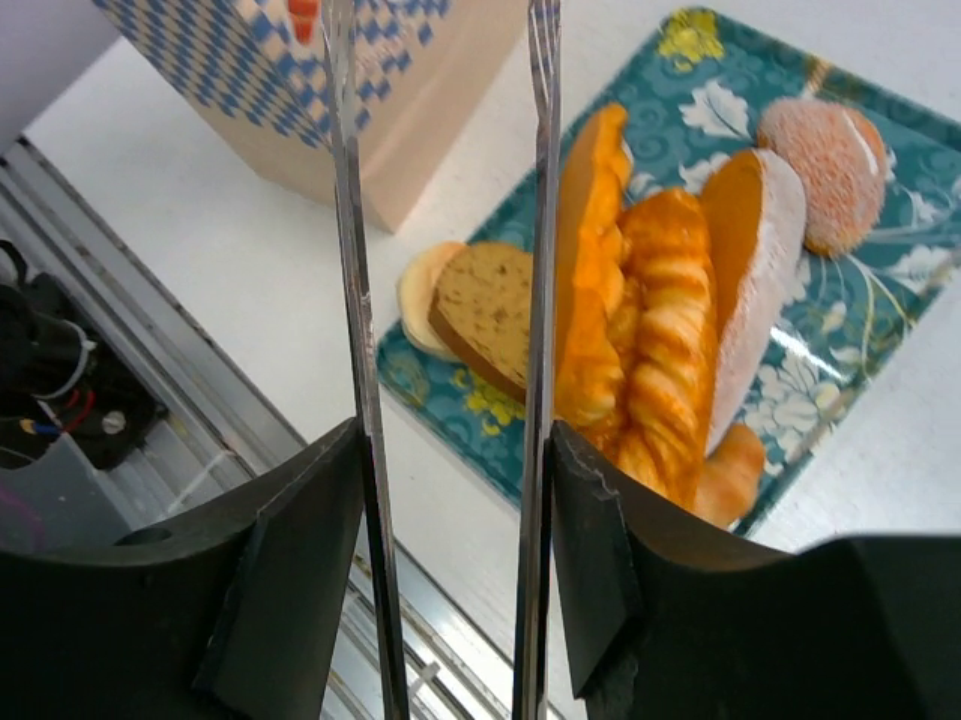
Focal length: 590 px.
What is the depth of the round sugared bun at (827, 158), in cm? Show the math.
True size ≈ 10.0 cm
Endpoints: (799, 97), (864, 238)
Size in pixels = √((864 − 799)² + (238 − 97)²) = 155 px
Distance from the camera = focal length × true size ÷ size in pixels = 590 × 10.0 ÷ 155 = 38.1 cm
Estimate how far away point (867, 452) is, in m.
0.353
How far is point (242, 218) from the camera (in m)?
0.500
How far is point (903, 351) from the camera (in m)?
0.365
